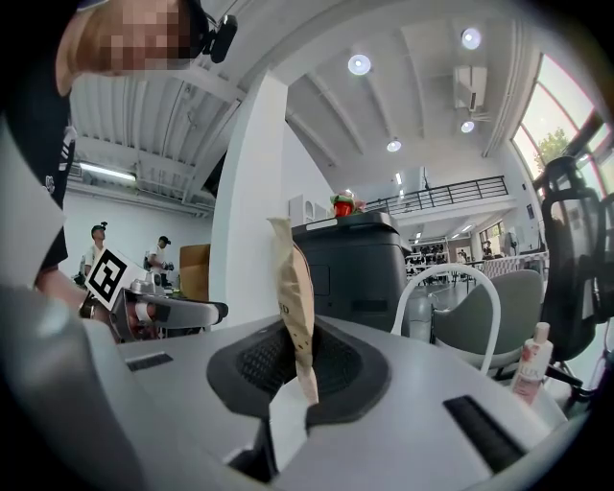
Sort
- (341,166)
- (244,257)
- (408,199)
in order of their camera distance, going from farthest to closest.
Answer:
(341,166) → (408,199) → (244,257)

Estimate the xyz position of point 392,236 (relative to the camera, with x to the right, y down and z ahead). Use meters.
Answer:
(0.323, -0.022, 0.487)

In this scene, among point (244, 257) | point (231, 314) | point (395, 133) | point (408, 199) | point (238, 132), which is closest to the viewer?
point (231, 314)

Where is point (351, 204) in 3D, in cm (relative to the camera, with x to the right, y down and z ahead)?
(17.8, -14.5, 53.5)

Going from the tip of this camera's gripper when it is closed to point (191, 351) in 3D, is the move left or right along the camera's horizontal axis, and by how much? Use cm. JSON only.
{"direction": "left", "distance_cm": 4.4}

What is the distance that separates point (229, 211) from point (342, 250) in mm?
441

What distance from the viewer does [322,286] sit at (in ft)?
1.830

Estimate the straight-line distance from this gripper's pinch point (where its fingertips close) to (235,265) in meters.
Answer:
0.437

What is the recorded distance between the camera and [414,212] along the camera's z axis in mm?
4307

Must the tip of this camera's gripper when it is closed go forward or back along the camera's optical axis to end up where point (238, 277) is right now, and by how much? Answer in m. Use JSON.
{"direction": "forward", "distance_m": 0.368}

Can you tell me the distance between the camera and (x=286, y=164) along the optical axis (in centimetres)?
223.1

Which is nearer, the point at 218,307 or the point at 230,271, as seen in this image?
the point at 218,307

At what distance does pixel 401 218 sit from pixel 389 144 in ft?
8.578

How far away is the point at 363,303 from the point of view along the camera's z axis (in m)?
0.466

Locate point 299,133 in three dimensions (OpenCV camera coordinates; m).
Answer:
(-0.200, -3.775, 4.331)

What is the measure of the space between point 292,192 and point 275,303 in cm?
193.4

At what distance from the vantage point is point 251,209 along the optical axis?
21.85 inches

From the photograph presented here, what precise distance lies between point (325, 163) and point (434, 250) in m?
5.586

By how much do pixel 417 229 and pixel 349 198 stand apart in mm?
5702

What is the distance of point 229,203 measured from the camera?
49.3 centimetres

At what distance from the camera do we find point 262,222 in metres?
0.591

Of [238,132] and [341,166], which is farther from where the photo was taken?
[341,166]

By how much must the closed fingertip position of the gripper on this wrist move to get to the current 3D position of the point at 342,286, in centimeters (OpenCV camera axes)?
(14.2, 11.0, 40.9)

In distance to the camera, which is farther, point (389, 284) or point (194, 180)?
point (194, 180)

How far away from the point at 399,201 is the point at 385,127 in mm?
2793

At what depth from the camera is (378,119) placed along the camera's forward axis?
11.714ft

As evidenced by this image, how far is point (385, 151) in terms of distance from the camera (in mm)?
4532
